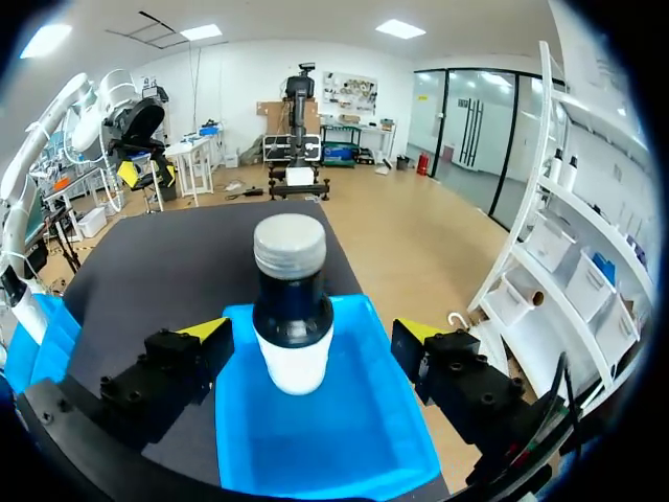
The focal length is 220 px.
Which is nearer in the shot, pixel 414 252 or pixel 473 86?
pixel 414 252

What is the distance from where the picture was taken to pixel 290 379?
173 mm

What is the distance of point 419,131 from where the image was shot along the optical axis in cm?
385.9

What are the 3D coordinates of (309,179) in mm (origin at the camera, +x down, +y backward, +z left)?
(-733, -2394, 143)

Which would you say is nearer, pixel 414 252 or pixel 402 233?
pixel 414 252

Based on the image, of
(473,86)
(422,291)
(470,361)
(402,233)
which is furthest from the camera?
(473,86)

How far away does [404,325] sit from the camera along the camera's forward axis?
0.309 ft

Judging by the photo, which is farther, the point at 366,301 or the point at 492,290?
the point at 492,290

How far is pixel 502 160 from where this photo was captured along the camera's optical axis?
225.1cm

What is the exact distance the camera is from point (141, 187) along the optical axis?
1.776 m

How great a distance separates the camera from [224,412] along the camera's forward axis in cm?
13.3

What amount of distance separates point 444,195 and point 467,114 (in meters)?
1.537

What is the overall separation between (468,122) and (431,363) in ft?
13.382

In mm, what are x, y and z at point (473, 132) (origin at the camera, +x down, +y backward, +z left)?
(-1844, -2646, -2452)

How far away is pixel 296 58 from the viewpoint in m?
2.901

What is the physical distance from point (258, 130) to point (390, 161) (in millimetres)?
2680

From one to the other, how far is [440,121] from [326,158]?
2.319m

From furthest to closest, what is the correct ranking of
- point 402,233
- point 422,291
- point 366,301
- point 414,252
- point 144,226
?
1. point 402,233
2. point 414,252
3. point 422,291
4. point 144,226
5. point 366,301

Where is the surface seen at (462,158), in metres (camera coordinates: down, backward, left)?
(-1.481, -3.020, -2.385)

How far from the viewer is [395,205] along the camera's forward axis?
254.9cm

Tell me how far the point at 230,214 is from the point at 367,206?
81.58 inches

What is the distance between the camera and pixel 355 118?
3.787m

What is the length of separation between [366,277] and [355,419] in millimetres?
1381
